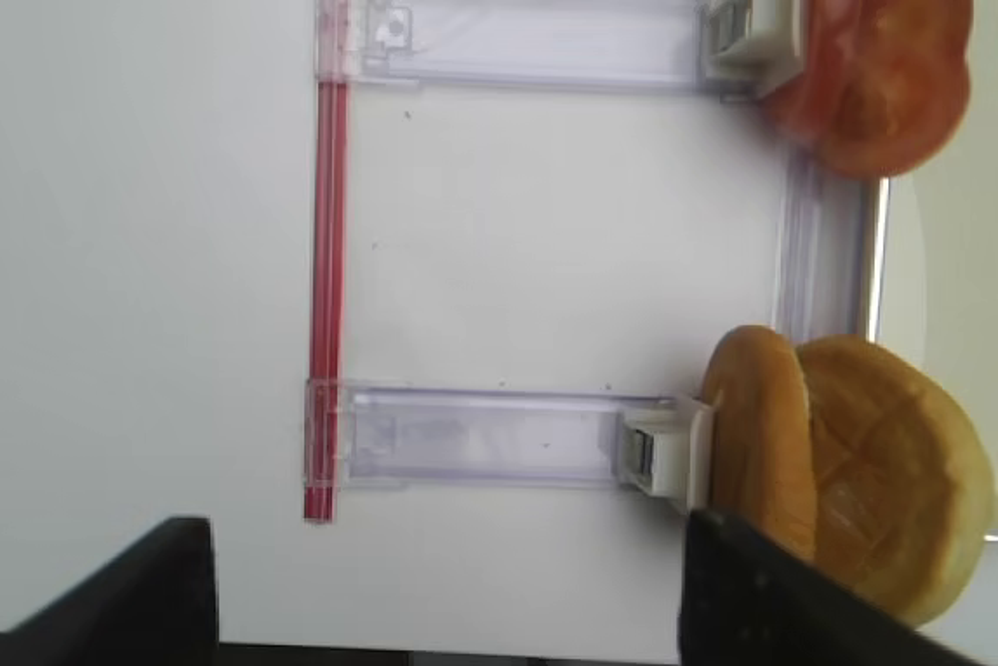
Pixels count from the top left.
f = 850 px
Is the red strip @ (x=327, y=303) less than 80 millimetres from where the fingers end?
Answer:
no
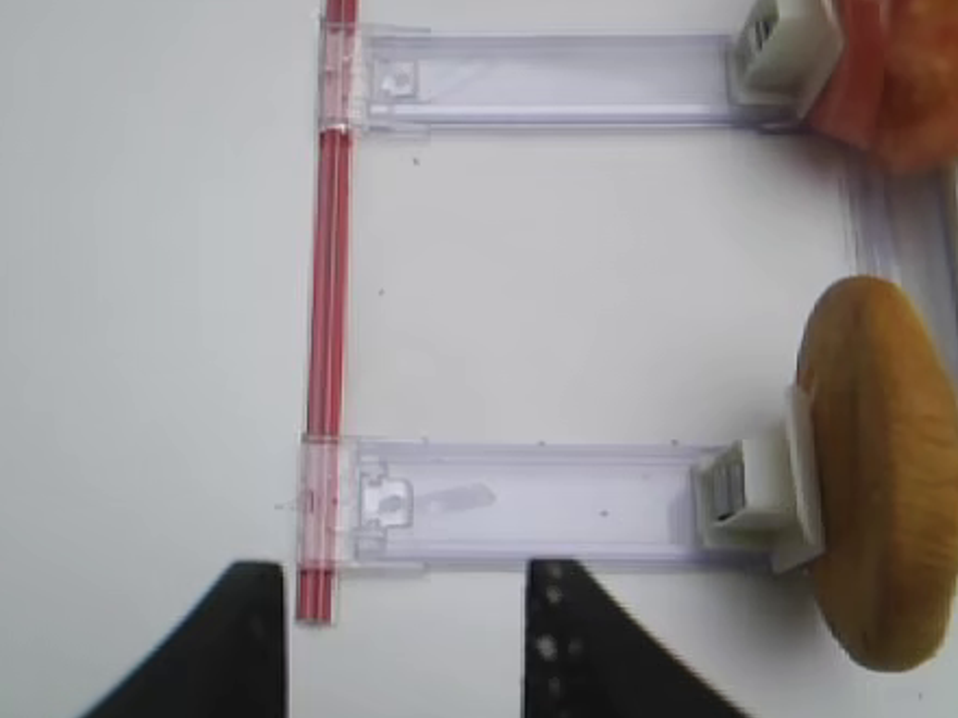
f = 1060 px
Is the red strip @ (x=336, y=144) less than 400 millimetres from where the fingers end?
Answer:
yes
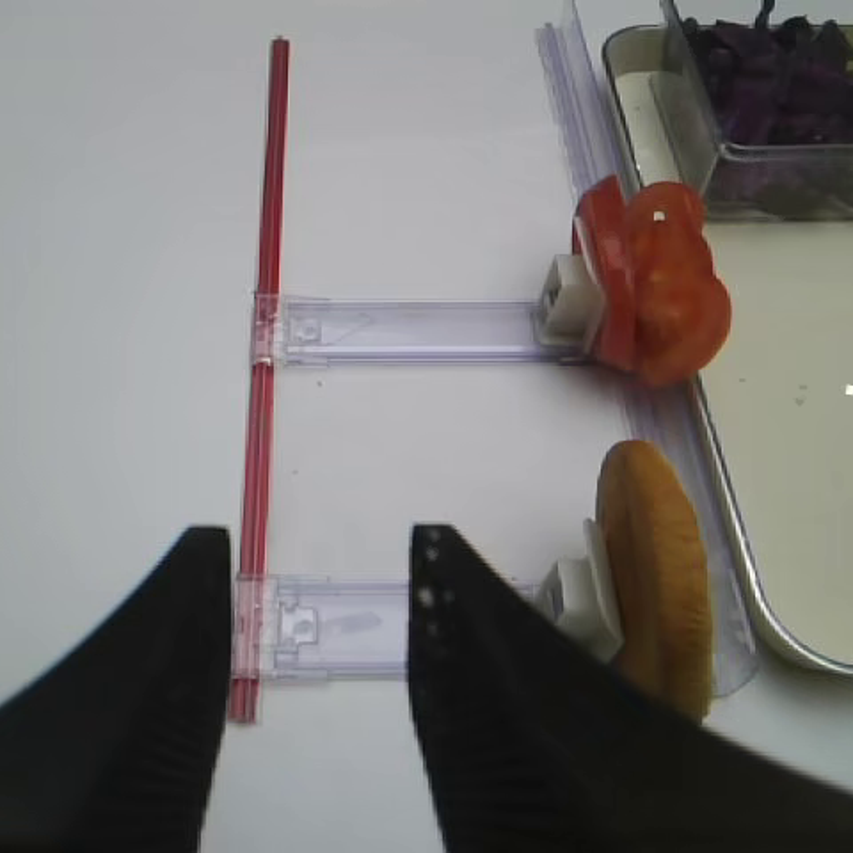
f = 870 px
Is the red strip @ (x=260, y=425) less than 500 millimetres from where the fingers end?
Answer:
yes
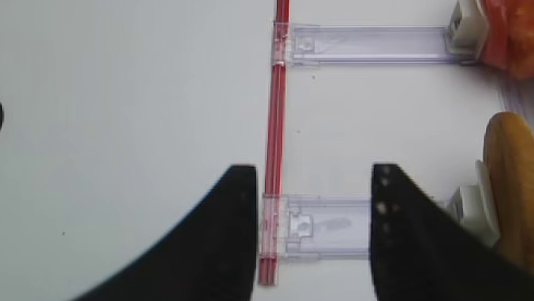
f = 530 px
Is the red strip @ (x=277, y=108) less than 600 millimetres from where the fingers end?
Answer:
yes
